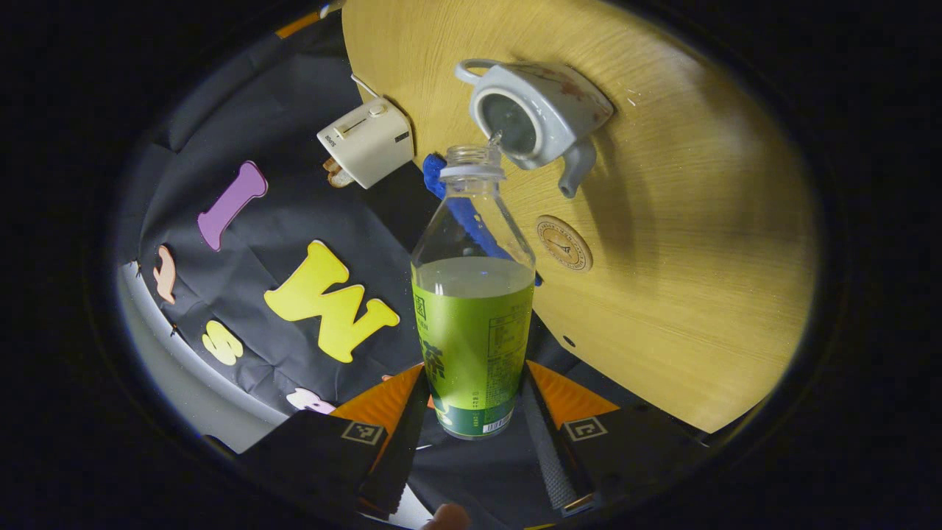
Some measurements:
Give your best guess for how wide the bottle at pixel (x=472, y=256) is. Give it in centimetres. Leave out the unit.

5.2

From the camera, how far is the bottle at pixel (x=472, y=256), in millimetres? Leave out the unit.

91

